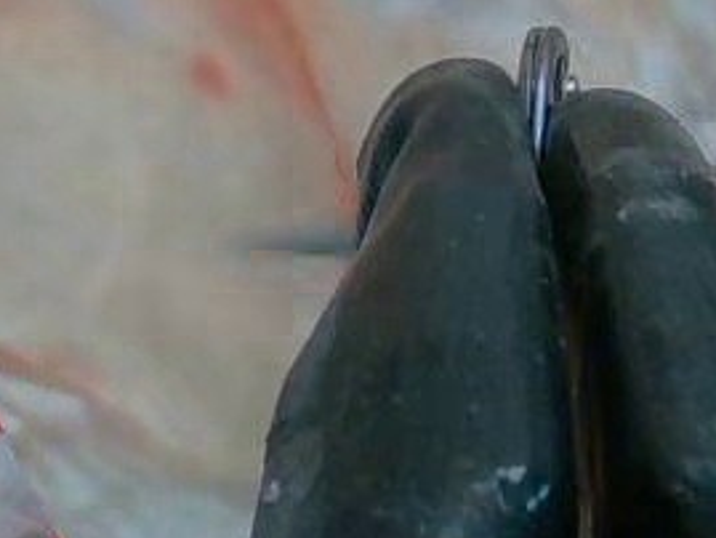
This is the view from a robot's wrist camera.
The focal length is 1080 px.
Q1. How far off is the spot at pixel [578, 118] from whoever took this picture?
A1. ~85 millimeters

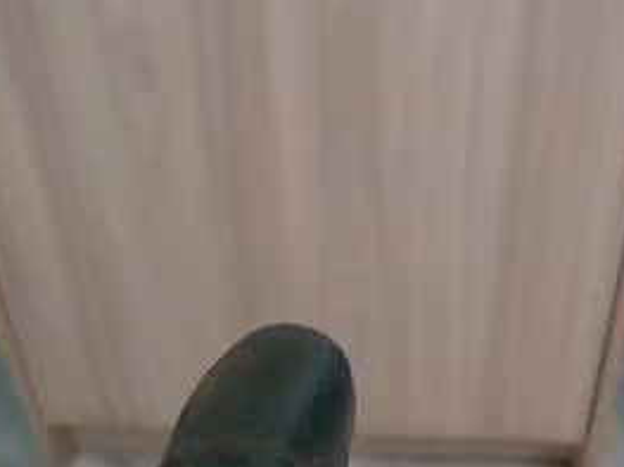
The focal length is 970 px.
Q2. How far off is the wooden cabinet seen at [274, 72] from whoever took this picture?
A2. ~729 millimeters

